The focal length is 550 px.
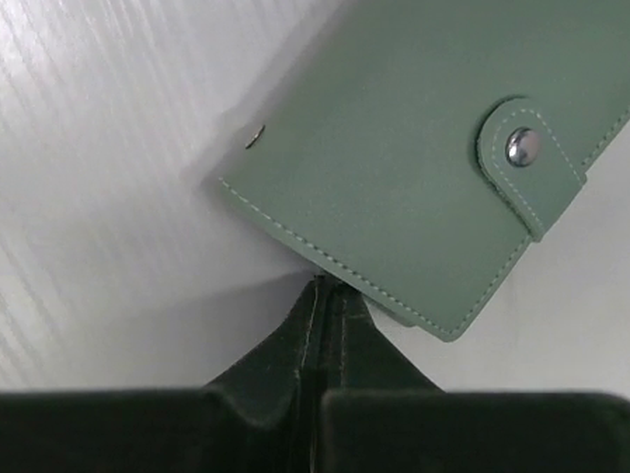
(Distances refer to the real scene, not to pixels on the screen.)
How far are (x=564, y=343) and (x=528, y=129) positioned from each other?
0.10m

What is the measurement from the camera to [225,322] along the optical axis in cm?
14.8

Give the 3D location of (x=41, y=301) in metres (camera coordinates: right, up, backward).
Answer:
(-0.064, -0.015, -0.133)

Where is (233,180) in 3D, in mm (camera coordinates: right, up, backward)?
(-18, 13, -126)

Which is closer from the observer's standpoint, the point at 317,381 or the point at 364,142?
the point at 317,381

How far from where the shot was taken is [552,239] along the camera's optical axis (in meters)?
0.17

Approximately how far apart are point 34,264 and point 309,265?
6.5 centimetres

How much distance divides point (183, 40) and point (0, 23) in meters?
0.04

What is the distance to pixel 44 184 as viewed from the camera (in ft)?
0.41

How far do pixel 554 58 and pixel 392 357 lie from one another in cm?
8.4

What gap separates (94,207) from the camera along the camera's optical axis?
129mm

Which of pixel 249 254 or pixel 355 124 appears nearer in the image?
pixel 355 124

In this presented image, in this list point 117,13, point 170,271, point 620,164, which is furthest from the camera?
point 620,164

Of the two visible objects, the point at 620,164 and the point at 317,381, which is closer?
the point at 317,381

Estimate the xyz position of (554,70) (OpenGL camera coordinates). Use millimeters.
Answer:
(58, 40, -126)

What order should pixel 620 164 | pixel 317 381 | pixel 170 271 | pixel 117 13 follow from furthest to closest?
pixel 620 164 → pixel 170 271 → pixel 117 13 → pixel 317 381

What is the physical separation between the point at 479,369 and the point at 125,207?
0.12 meters

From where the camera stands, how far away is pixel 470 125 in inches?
4.91

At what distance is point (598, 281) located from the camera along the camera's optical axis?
0.18m

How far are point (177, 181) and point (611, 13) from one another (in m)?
0.11

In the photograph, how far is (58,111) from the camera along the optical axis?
120 millimetres

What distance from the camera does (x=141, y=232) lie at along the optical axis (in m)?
0.13

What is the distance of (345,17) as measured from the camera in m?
0.13
